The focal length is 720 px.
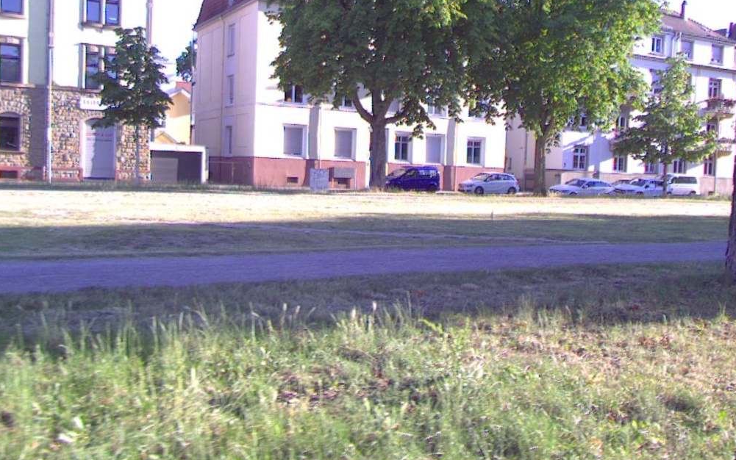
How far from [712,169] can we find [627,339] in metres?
67.8

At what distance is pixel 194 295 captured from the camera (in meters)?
7.06

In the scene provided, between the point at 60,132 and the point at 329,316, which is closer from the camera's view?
the point at 329,316

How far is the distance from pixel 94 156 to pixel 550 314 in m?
38.4

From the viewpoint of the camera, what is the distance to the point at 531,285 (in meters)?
8.30

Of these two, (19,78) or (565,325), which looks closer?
(565,325)

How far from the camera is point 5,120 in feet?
126

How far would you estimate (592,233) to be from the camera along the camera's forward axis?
15.8 metres

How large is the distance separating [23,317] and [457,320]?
3.67 meters

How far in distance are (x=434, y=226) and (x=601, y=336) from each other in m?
9.80

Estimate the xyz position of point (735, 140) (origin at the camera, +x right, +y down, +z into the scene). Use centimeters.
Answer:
(428, -101, 847)

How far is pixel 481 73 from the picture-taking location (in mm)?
34039

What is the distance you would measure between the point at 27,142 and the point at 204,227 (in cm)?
2993

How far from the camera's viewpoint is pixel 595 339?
6.02m

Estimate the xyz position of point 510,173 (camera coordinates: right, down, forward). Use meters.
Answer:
(12.12, -4.72, 61.69)

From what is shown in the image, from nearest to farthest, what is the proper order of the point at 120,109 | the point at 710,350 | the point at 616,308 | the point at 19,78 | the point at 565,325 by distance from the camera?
the point at 710,350
the point at 565,325
the point at 616,308
the point at 120,109
the point at 19,78

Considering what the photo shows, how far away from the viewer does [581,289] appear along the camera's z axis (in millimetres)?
7764

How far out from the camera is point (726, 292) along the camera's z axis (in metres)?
8.00

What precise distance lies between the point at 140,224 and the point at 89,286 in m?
6.84

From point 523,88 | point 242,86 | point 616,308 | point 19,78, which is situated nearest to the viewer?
point 616,308

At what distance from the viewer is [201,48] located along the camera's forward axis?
177 feet

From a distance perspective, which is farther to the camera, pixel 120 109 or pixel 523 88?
pixel 523 88

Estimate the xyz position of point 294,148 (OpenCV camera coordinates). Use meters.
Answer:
(-4.81, -5.09, 46.79)
